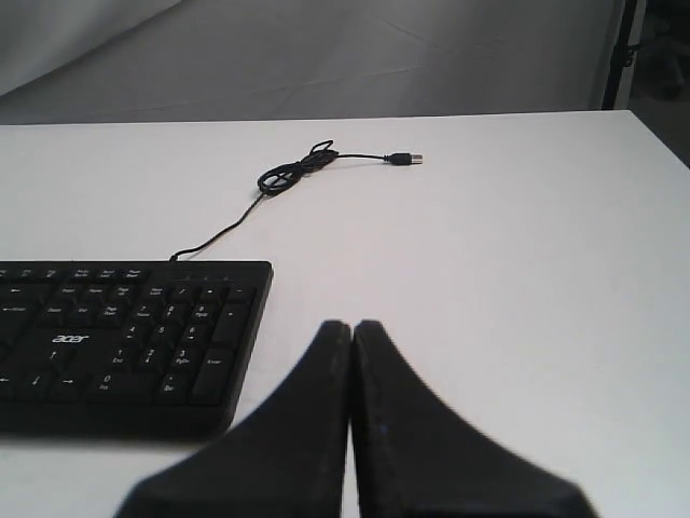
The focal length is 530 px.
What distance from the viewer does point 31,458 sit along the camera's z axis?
0.29 m

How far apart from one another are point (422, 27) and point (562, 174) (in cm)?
61.9

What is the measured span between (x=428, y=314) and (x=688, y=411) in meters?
0.16

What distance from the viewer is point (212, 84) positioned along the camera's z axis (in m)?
1.12

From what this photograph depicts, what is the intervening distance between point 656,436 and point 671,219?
0.24 metres

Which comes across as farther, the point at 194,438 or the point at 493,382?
the point at 493,382

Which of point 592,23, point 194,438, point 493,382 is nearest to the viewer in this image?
point 194,438

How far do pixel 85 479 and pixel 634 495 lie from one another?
277 mm

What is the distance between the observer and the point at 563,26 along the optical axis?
1043 millimetres

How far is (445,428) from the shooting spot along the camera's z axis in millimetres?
72

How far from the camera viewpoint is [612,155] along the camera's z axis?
0.56 metres

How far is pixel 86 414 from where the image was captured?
290 mm

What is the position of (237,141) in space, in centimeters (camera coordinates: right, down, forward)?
(-12.7, -11.4, 63.4)

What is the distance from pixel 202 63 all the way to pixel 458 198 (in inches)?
30.68

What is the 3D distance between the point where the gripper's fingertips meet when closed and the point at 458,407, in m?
0.21

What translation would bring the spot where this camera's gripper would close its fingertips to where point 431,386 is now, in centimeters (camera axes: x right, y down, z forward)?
(5.1, 5.6, 20.0)

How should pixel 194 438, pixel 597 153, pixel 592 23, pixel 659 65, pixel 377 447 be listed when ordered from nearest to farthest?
1. pixel 377 447
2. pixel 194 438
3. pixel 597 153
4. pixel 592 23
5. pixel 659 65

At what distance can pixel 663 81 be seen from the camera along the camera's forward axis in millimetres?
2713

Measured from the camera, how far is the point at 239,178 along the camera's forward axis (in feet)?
1.82

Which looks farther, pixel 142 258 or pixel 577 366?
pixel 142 258

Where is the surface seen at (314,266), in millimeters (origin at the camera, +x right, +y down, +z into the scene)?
(-24, 23, 423)

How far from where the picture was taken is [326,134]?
64.2 cm

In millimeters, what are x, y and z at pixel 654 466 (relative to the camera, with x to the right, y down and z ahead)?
(159, 117, 273)

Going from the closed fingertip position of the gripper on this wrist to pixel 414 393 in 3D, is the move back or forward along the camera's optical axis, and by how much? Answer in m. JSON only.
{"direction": "back", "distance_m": 0.037}

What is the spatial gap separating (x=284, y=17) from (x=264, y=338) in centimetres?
85.0

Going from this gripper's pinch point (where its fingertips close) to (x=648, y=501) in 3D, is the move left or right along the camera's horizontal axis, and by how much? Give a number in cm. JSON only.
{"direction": "right", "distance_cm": 14.6}

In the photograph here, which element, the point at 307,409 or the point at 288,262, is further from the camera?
the point at 288,262
